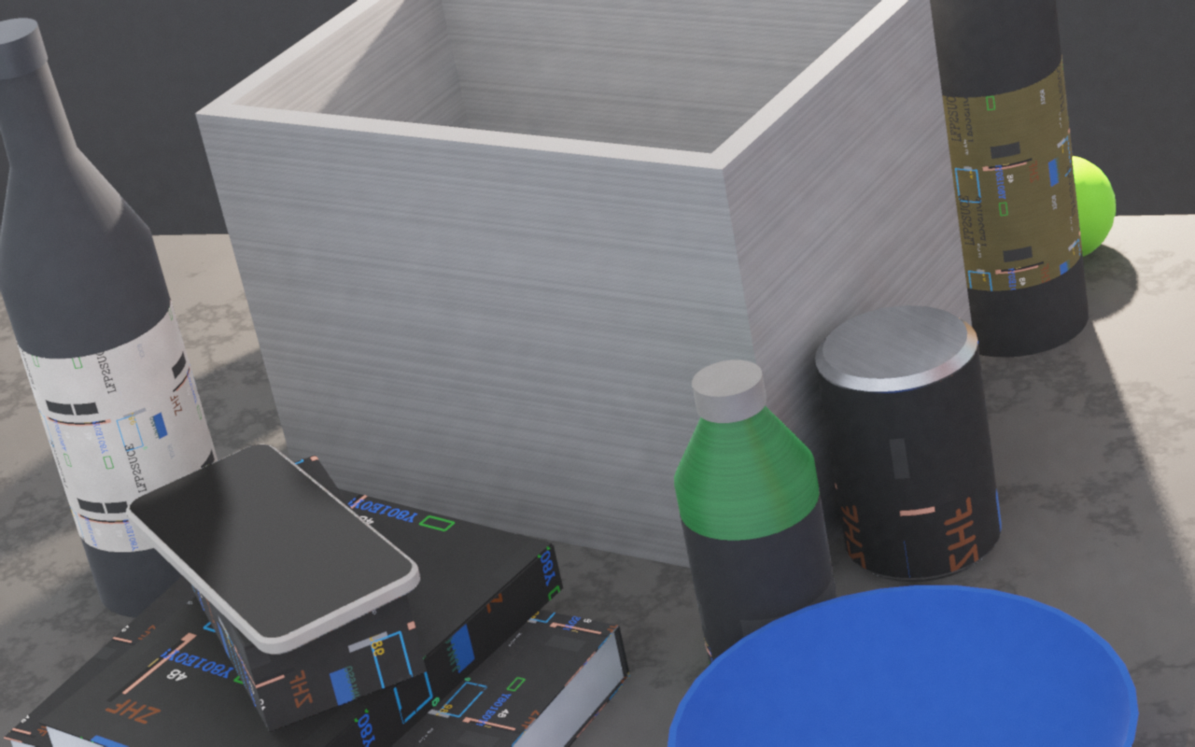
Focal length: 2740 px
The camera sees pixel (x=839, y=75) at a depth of 1.26 m.
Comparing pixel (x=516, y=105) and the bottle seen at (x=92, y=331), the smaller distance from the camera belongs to the bottle seen at (x=92, y=331).
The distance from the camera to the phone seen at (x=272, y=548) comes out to 1.19 m.
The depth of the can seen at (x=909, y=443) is 1.23 m.
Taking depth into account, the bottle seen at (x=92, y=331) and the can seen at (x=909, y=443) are 0.38 m apart.
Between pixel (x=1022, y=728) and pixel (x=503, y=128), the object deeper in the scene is pixel (x=503, y=128).
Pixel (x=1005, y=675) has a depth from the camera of 1.16 m.
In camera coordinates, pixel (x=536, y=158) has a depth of 1.23 m.
